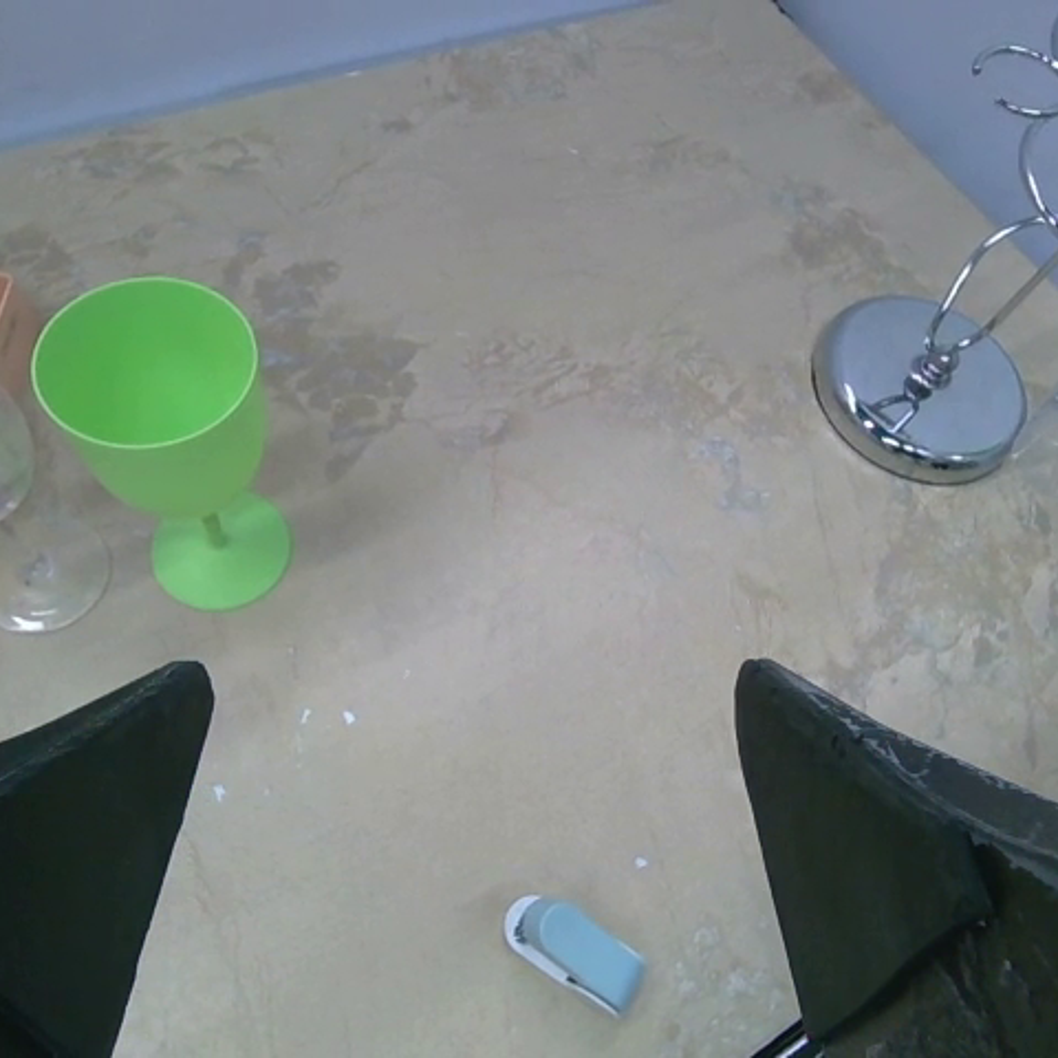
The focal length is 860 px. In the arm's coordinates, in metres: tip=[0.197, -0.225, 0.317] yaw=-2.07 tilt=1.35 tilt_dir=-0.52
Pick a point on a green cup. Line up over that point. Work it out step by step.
Green cup: at (146, 364)
Going straight down, the gripper lands at: (423, 898)
Gap right in the picture ≈ -0.134 m
Gap up in the picture ≈ 0.198 m
Picture right, in the arm's axes = (cos(yaw), sin(yaw)) = (cos(-2.07), sin(-2.07)) = (-0.479, -0.878)
Picture up, in the arm's axes = (-sin(yaw), cos(yaw)) = (0.878, -0.479)
Move = gap right × picture right + gap up × picture up = -0.134 × (-0.479, -0.878) + 0.198 × (0.878, -0.479) = (0.238, 0.023) m
Goal = tip + move = (0.197, -0.225) + (0.238, 0.023) = (0.435, -0.202) m
Distance to move = √(0.238² + 0.023²) = 0.239 m
Already lined up (within 0.02 m)? 0.239 ≥ 0.02, so no
